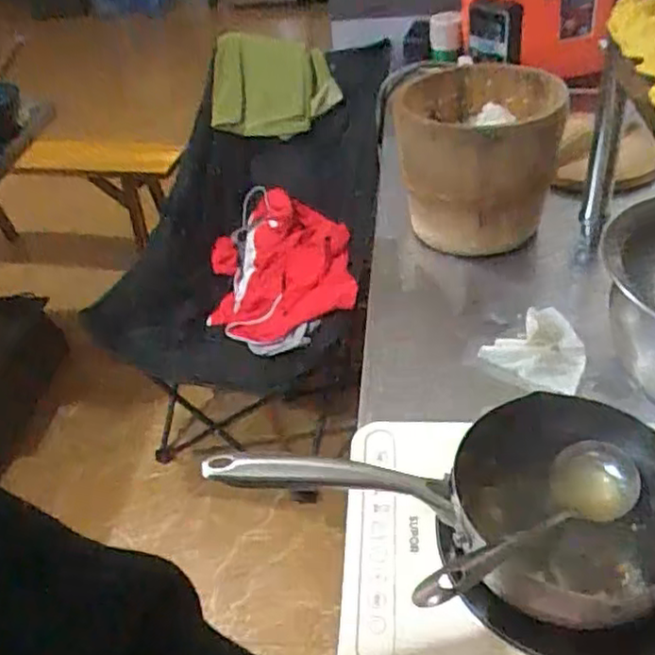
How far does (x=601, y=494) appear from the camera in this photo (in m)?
0.559

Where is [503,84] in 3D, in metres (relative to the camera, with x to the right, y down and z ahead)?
(0.243, -0.336, 0.930)

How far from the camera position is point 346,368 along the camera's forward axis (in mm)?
1299

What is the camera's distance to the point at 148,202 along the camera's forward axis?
195.3 centimetres

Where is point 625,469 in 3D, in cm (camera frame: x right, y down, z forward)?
(24.1, 11.5, 54.5)

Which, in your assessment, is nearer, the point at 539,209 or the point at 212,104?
the point at 539,209

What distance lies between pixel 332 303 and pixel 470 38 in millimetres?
586

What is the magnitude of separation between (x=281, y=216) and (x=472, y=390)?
0.948 metres

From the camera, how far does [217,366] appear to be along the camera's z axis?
1.435m

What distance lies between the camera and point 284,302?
148.7 cm

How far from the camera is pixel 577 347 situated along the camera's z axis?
29.75 inches

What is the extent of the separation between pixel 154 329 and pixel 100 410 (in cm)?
37.3

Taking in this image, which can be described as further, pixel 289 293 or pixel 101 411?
pixel 101 411

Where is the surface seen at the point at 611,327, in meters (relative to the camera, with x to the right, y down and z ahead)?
(0.321, 0.001, 0.762)

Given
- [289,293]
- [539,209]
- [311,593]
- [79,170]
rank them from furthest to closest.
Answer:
1. [79,170]
2. [289,293]
3. [311,593]
4. [539,209]

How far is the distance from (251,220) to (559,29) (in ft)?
2.591

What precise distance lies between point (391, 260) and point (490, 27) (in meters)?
0.595

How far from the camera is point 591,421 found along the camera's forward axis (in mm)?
565

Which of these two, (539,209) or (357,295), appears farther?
(357,295)

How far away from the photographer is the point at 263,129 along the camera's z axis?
5.399ft

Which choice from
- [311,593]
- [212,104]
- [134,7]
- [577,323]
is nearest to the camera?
[577,323]

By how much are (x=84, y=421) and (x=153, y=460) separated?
0.967 feet

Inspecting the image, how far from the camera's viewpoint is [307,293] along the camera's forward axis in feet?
4.719
